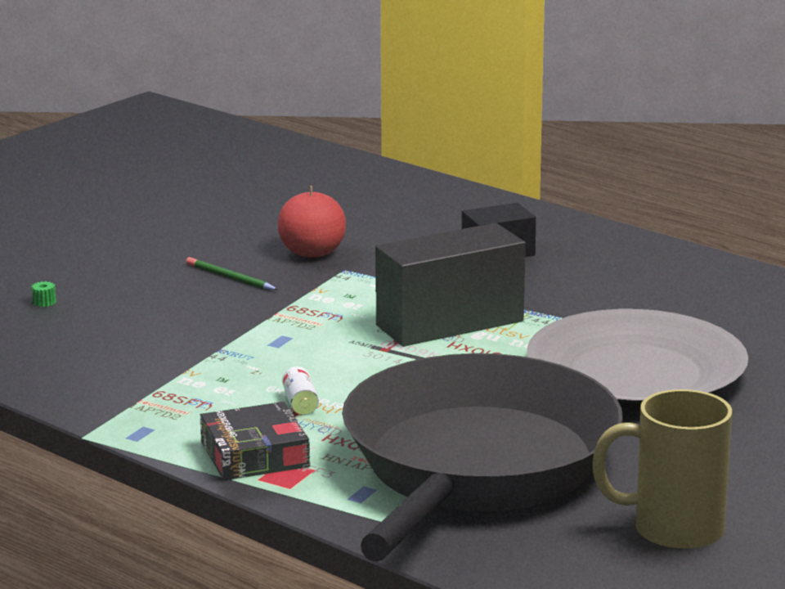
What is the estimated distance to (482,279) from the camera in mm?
2140

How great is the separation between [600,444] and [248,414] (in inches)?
13.15

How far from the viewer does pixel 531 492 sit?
5.945 feet

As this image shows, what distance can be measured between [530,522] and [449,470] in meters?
0.10

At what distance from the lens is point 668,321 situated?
2.13m

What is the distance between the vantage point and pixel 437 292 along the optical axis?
212.1cm

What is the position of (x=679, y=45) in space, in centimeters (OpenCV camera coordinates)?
(67.3, -58.4, 518.9)

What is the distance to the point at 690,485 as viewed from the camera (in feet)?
5.72

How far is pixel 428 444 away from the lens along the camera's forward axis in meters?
1.93

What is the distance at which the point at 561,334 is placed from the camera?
211.2 cm

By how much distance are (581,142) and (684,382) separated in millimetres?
3126

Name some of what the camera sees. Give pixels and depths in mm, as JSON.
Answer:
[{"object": "box", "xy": [254, 440], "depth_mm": 1881}, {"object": "gear", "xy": [43, 294], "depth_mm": 2216}]

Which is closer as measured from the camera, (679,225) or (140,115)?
(140,115)

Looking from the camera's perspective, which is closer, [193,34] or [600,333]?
[600,333]

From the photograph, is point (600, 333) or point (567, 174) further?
point (567, 174)

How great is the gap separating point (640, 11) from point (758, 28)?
0.911 feet

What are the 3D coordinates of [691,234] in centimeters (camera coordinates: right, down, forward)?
(62.1, -12.5, 459.5)

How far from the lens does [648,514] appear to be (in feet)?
5.81
